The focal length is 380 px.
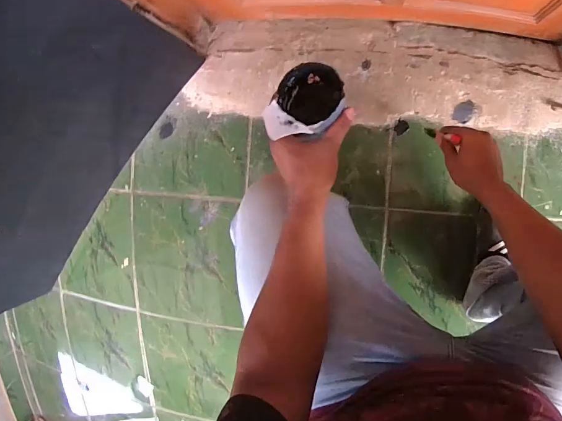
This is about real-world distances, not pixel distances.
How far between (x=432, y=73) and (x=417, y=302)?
497 millimetres

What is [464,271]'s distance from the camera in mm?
745

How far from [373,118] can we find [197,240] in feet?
1.575

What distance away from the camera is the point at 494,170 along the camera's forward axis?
1.579 ft

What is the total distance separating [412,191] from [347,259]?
12.61 inches

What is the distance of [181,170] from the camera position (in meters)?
0.867

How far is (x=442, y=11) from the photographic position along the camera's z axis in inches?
25.36

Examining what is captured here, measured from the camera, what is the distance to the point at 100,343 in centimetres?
99.7

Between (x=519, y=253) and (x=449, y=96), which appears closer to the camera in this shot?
(x=519, y=253)

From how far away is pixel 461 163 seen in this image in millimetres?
514

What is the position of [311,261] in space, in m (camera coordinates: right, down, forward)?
(0.037, 0.063, 0.466)

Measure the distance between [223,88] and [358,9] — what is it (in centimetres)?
33.1

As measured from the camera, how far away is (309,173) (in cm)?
47.0

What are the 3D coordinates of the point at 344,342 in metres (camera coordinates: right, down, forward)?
(0.078, 0.172, 0.470)

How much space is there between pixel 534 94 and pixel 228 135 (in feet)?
2.228

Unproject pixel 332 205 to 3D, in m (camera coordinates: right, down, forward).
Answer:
(0.077, -0.007, 0.571)

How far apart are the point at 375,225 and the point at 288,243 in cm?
37.1

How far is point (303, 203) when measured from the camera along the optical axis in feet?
1.558

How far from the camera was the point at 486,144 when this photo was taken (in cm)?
49.9
